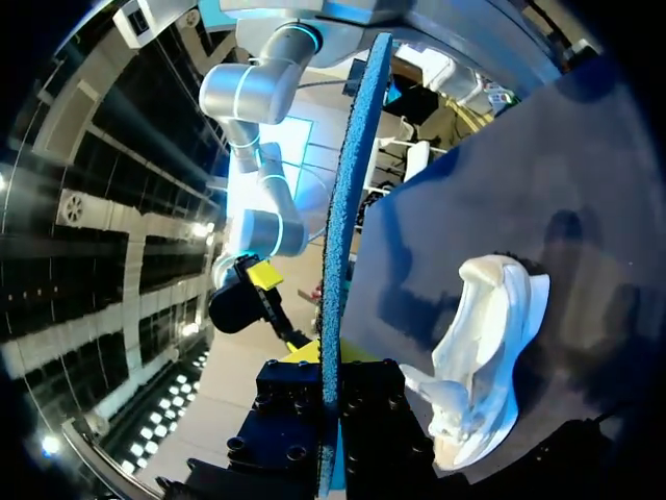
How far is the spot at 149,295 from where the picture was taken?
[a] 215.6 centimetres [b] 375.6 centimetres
[b] 375.6 centimetres
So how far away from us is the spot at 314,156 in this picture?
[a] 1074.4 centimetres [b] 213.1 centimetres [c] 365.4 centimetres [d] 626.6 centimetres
[b] 213.1 centimetres
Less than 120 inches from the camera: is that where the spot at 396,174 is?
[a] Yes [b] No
[a] Yes
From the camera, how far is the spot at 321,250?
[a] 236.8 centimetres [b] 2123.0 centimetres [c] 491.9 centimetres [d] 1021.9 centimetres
[a] 236.8 centimetres
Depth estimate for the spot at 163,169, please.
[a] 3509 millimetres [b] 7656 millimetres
[a] 3509 millimetres
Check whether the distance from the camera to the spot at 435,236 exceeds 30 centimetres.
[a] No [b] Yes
[b] Yes
